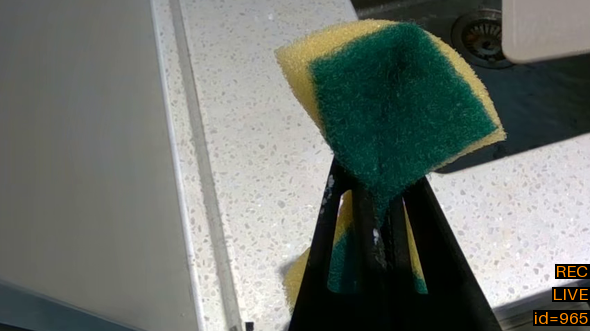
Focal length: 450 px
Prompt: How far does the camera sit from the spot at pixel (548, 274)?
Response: 0.248 metres.

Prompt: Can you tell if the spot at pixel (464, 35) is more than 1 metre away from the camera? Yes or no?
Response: No.

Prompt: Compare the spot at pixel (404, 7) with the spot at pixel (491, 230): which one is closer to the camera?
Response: The spot at pixel (491, 230).

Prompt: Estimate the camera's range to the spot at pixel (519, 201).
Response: 0.271 metres.

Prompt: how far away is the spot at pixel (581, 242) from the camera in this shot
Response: 0.255 metres.

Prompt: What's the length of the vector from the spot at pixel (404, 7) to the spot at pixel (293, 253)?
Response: 0.549 metres.

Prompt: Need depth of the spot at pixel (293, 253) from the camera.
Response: 0.278 metres.

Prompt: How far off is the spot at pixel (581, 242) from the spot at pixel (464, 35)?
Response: 0.489 metres.

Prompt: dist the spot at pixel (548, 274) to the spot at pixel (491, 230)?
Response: 0.040 metres.

